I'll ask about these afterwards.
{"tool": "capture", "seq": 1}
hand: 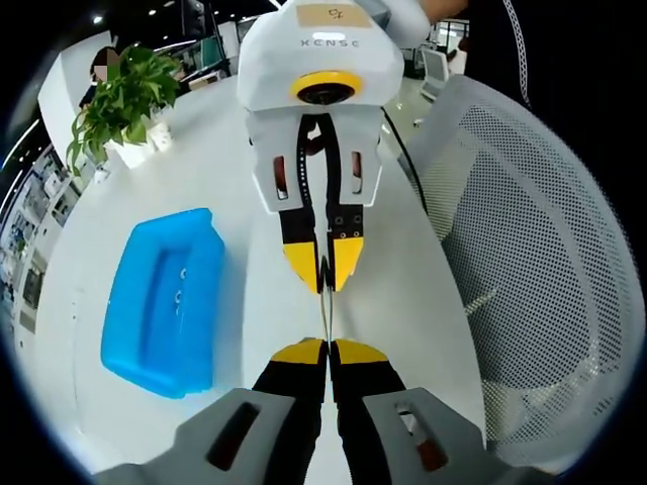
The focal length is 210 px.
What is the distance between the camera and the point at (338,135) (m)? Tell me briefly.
About 0.116 metres from the camera.
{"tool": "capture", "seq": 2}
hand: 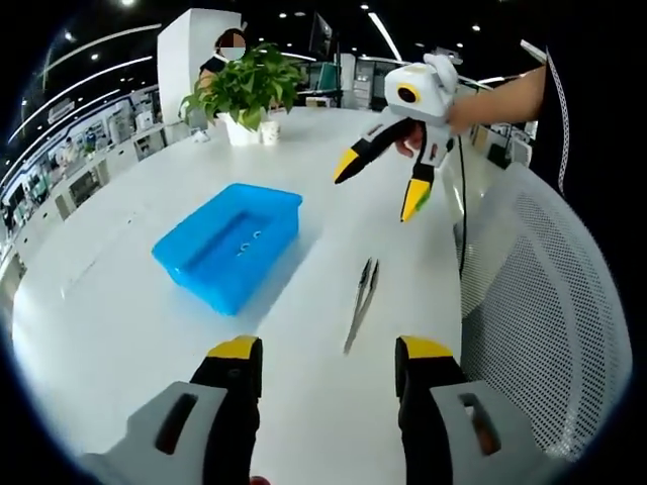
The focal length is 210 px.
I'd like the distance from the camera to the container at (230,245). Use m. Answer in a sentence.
It's roughly 0.265 metres from the lens.
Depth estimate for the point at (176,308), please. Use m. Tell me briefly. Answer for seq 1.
Looks like 0.171 metres.
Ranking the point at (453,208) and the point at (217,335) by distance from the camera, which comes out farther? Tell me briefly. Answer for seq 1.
Probably the point at (453,208).
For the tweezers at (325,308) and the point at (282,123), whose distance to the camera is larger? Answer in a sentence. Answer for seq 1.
The tweezers at (325,308) sit farther back.
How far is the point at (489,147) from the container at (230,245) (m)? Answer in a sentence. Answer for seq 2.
I get 5.188 metres.
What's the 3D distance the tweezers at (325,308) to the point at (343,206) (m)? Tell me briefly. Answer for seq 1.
Close to 0.088 metres.
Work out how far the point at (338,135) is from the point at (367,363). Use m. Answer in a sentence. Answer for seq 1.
The distance is about 0.121 metres.
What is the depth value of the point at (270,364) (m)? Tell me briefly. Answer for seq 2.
About 0.159 metres from the camera.
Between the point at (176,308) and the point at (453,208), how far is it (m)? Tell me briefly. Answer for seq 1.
0.333 metres or so.
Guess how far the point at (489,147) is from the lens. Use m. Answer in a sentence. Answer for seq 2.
That's 3.327 metres.
